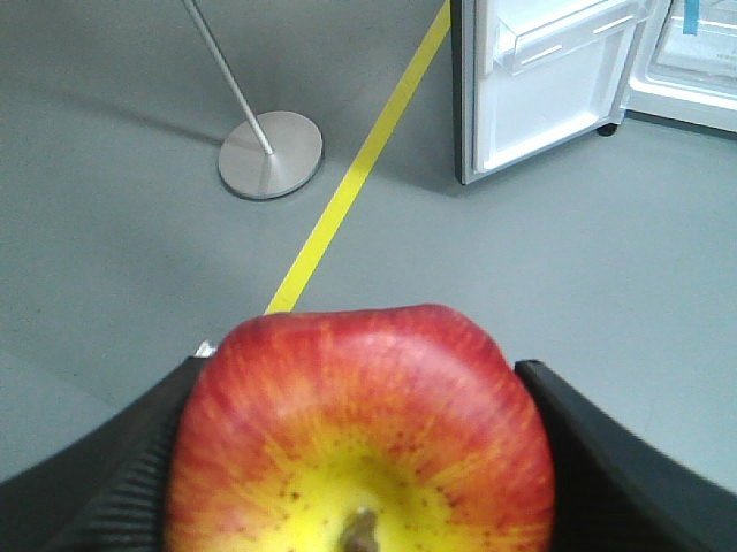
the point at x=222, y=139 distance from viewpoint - 5.2 feet
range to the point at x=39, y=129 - 5.7 feet
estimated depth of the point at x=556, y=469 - 0.3 feet
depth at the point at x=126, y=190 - 5.0 feet
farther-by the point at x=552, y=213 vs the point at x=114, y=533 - 4.0 feet
